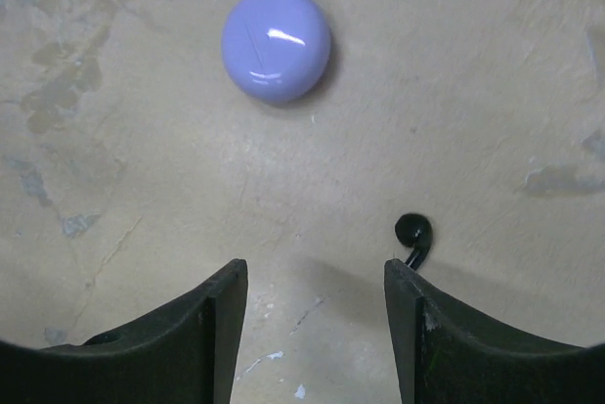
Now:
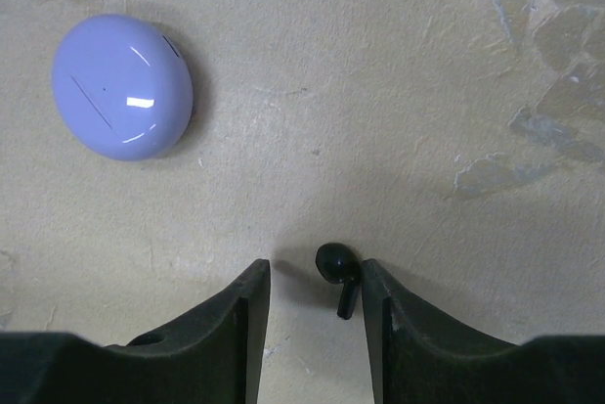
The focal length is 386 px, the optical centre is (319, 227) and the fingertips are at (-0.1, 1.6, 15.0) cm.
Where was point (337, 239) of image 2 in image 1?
[411, 209]
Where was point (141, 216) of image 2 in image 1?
[246, 153]
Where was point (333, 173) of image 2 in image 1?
[423, 151]
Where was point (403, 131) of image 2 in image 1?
[490, 128]
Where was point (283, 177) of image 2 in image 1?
[380, 145]
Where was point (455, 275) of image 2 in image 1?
[509, 262]
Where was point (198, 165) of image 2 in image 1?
[310, 121]
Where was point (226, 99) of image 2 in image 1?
[350, 73]
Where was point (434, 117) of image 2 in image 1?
[519, 122]
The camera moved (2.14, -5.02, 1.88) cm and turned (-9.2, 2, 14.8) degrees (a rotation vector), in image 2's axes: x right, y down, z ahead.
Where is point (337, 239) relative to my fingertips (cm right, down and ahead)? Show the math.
Match in image 1: (411, 209)
Lens distortion: small
Corrected for the turn = (411, 209) rotated by (9.2, -2, -14.8) degrees = (383, 125)
Shift in y = 125 - 239 = -114 px
Pixels from centre = 125 - 227 = -102 px
Depth = (focal length * move down - pixels from centre * move ahead) / shift = (386 * (-5.02) - (-102) * 1.88) / (-114) = (-1937.72 - (-191.76)) / (-114) = -1745.96 / (-114) = 15.3 cm
Right of the camera = (x - centre x) * depth / focal length = (337 - 319) * 15.3 / 386 = 0.7 cm
Down from the camera = (y - centre y) * depth / focal length = (239 - 227) * 15.3 / 386 = 0.5 cm
Offset = (right, down, depth) - fingertips = (0.7, 0.5, 15.3) - (-0.1, 1.6, 15.0) = (0.8, -1.1, 0.3) cm
Between the fingers? maybe
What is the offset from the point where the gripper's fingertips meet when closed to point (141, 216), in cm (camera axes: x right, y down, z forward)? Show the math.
Match in image 1: (246, 153)
Lens distortion: small
Corrected for the turn = (246, 153) rotated by (9.2, -2, -14.8) degrees = (203, 110)
Shift in y = 110 - 216 = -106 px
Pixels from centre = 110 - 227 = -117 px
Depth = (focal length * move down - pixels from centre * move ahead) / shift = (386 * (-5.02) - (-117) * 1.88) / (-106) = (-1937.72 - (-219.96)) / (-106) = -1717.76 / (-106) = 16.2 cm
Right of the camera = (x - centre x) * depth / focal length = (141 - 319) * 16.2 / 386 = -7.5 cm
Down from the camera = (y - centre y) * depth / focal length = (216 - 227) * 16.2 / 386 = -0.5 cm
Offset = (right, down, depth) - fingertips = (-7.5, -0.5, 16.2) - (-0.1, 1.6, 15.0) = (-7.4, -2.1, 1.2) cm
Between the fingers? no
